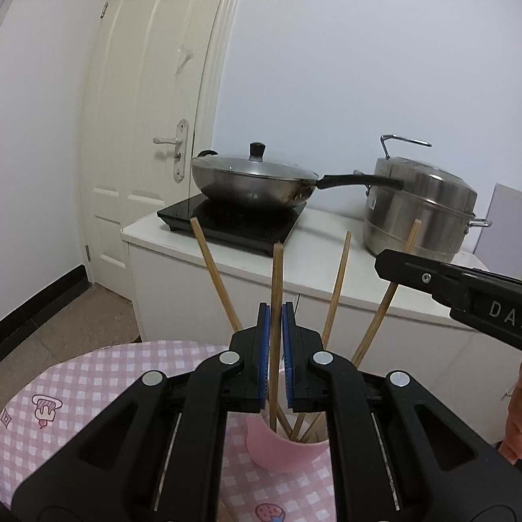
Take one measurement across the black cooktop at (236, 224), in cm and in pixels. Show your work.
True size ≈ 27.3 cm
Edges: (161, 218), (291, 230)
Size in the image = sqrt((291 - 161)^2 + (230 - 218)^2) = 131 px
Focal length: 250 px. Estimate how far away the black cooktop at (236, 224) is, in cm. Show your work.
Depth = focal length * true size / size in the image = 250 * 27.3 / 131 = 52.1 cm
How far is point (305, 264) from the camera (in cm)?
47.2
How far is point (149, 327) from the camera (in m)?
0.554
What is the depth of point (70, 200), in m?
1.104
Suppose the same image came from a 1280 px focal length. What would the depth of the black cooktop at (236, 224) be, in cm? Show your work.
Depth = focal length * true size / size in the image = 1280 * 27.3 / 131 = 266.7 cm
